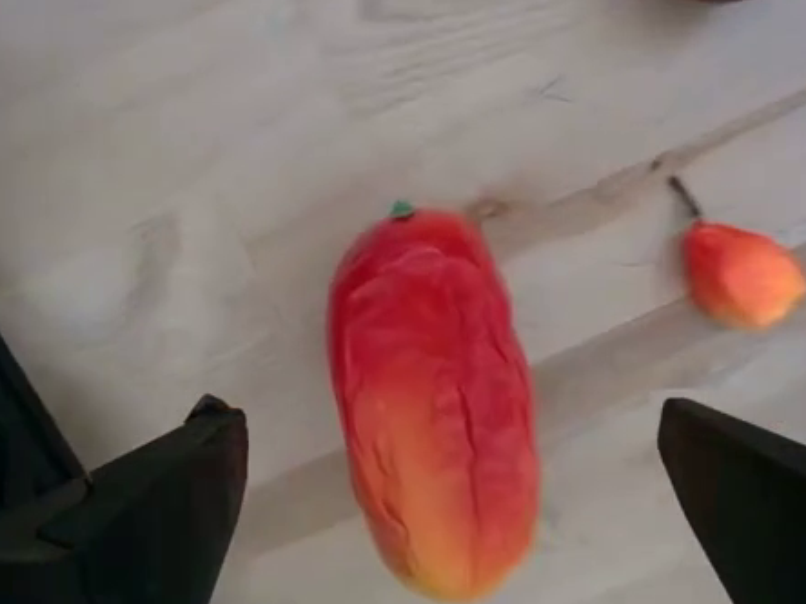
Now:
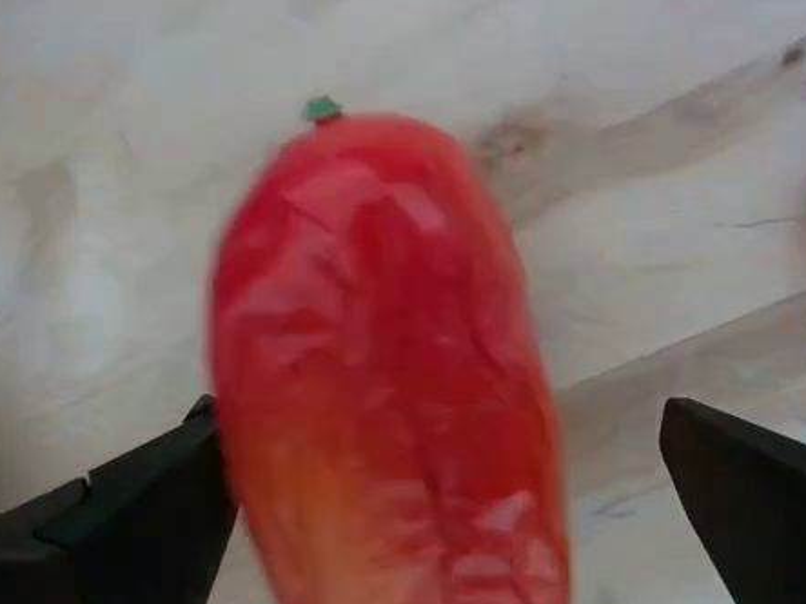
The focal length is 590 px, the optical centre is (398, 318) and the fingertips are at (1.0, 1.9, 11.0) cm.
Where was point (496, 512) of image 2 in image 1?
[502, 436]
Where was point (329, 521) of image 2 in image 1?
[407, 445]
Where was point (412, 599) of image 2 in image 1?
[456, 487]
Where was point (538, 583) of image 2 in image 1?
[525, 476]
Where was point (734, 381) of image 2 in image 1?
[626, 362]
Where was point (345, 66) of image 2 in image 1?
[379, 157]
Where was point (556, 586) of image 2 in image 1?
[533, 479]
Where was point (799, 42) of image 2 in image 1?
[659, 156]
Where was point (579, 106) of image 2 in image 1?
[532, 188]
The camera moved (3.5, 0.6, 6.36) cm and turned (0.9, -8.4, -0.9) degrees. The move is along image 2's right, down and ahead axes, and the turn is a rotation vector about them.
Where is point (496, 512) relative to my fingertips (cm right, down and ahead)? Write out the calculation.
In image 1: (502, 436)
Lens distortion: small
Without the rotation = (502, 436) rotated by (-0.9, 8.4, 0.9) degrees = (593, 453)
Disparity in x = 593 - 496 = 97 px
Pixels from centre = 593 - 398 = 195 px
Depth = (focal length · move right - pixels from centre · move ahead) / disparity = (590 · 3.5 - 195 · 6.36) / 97 = (2065 - 1240.2) / 97 = 824.8 / 97 = 8.5 cm
Right of the camera = (x - centre x) · depth / focal length = (496 - 398) · 8.5 / 590 = 1.4 cm
Down from the camera = (y - centre y) · depth / focal length = (512 - 318) · 8.5 / 590 = 2.8 cm
Offset = (right, down, depth) - fingertips = (1.4, 2.8, 8.5) - (1.0, 1.9, 11.0) = (0.4, 0.9, -2.5) cm
Between the fingers? maybe
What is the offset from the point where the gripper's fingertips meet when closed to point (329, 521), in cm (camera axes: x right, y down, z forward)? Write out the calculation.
In image 1: (407, 445)
Lens distortion: small
Without the rotation = (407, 445) rotated by (-0.9, 8.4, 0.9) degrees = (492, 457)
Disparity in x = 492 - 329 = 163 px
Pixels from centre = 492 - 398 = 94 px
Depth = (focal length · move right - pixels from centre · move ahead) / disparity = (590 · 3.5 - 94 · 6.36) / 163 = (2065 - 597.84) / 163 = 1467.16 / 163 = 9.0 cm
Right of the camera = (x - centre x) · depth / focal length = (329 - 398) · 9.0 / 590 = -1.1 cm
Down from the camera = (y - centre y) · depth / focal length = (521 - 318) · 9.0 / 590 = 3.1 cm
Offset = (right, down, depth) - fingertips = (-1.1, 3.1, 9.0) - (1.0, 1.9, 11.0) = (-2.1, 1.2, -2.0) cm
Between the fingers? maybe
